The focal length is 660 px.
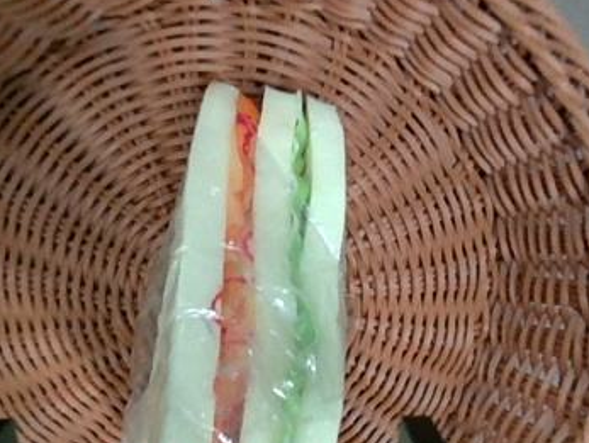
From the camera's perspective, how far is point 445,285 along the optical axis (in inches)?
10.14

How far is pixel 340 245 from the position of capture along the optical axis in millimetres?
204

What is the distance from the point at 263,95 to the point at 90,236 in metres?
0.09

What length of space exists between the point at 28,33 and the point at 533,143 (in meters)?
0.18

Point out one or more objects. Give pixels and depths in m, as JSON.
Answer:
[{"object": "sandwich", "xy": [245, 357], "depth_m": 0.172}, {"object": "basket", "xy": [89, 246], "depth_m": 0.247}]

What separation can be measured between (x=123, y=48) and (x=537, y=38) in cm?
14.1

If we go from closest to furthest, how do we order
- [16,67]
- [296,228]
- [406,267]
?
[296,228], [16,67], [406,267]

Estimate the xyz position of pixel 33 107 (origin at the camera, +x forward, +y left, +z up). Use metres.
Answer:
(0.240, 0.096, 0.042)

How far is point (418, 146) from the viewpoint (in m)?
0.25

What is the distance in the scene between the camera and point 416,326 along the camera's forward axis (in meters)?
0.26

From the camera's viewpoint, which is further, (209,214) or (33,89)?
(33,89)

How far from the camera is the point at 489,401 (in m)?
0.27

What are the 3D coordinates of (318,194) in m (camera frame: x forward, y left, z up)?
(0.208, -0.007, 0.009)

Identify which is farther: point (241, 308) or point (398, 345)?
point (398, 345)

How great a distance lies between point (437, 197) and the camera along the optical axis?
0.825 feet

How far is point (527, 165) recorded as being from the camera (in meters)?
0.24

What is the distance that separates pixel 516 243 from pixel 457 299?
0.03 meters

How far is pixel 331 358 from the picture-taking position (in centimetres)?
18.4
